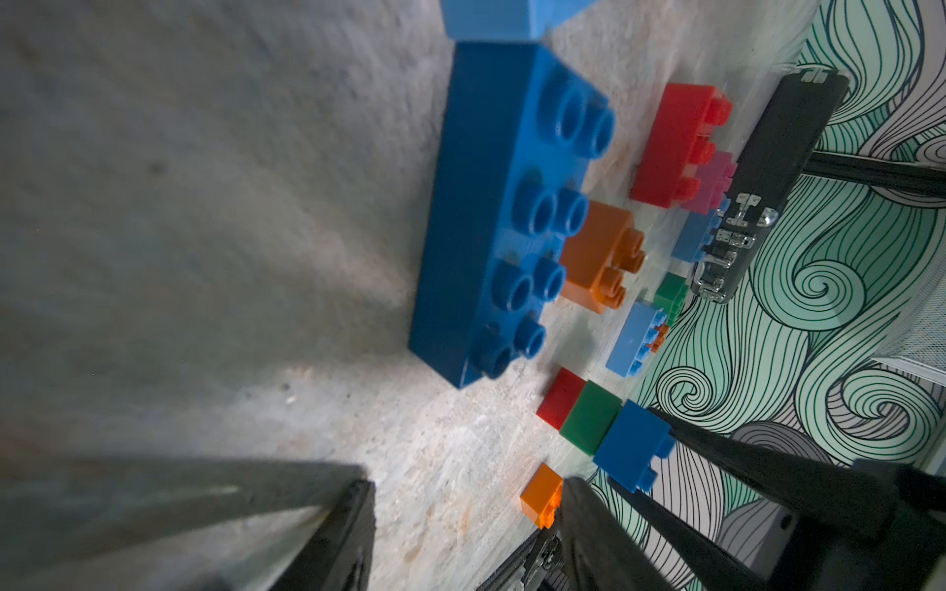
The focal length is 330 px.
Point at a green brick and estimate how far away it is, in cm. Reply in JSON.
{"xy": [596, 407], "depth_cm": 17.4}
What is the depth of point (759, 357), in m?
0.679
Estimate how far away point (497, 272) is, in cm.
6.9
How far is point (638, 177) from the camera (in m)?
0.167
